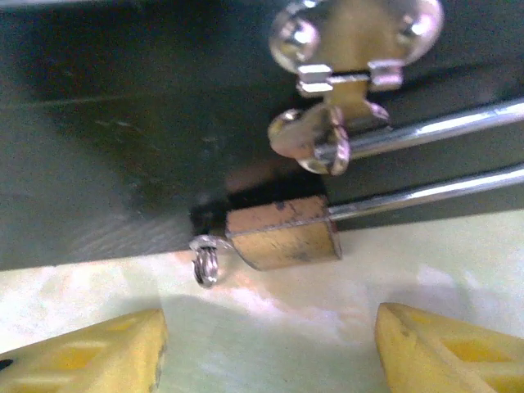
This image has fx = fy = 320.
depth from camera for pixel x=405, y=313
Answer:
0.082m
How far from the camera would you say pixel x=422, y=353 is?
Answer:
0.067m
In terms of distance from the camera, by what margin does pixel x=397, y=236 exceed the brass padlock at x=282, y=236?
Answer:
0.028m
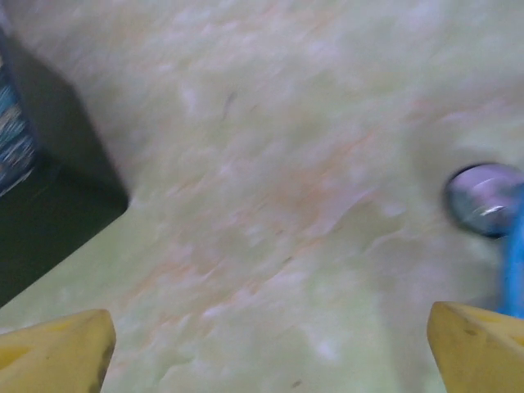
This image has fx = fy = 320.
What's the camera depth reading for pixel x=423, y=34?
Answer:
0.235m
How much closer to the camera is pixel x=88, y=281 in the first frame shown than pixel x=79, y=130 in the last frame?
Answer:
0.147m
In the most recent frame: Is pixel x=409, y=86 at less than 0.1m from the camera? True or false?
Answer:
false
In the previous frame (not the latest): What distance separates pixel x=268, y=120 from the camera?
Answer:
0.062m
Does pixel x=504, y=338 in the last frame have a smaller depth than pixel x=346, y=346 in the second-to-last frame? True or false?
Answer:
true
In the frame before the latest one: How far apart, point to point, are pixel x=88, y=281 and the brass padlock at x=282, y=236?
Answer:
0.069m
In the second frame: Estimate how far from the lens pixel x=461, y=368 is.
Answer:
0.079m
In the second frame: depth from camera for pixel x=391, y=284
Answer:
0.188m
